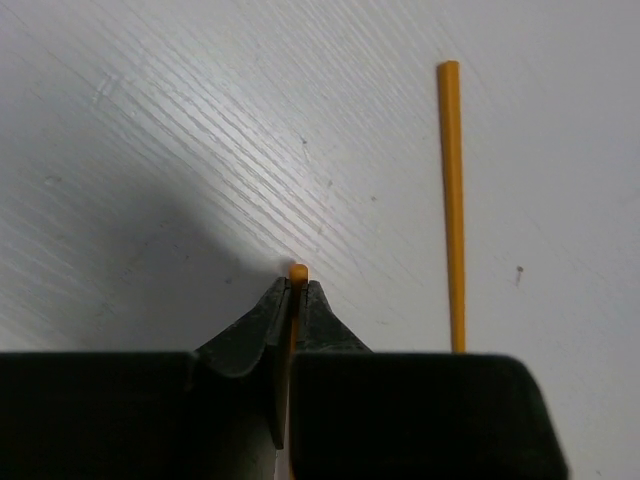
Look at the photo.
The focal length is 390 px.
Query: Which is closer to the camera if you compare the orange chopstick near (299, 271) and pixel (573, 445)? Write "absent" for anything that's not in the picture.
Result: The orange chopstick near (299, 271) is nearer the lens.
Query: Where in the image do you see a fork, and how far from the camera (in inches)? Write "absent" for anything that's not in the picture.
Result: absent
Query: Can you tell if pixel (85, 252) is closer to the camera than pixel (347, 151)? Answer yes or no.
Result: Yes.
Query: In this picture, how far from the camera is pixel (305, 83)? Round it.
Result: 6 in from the camera.
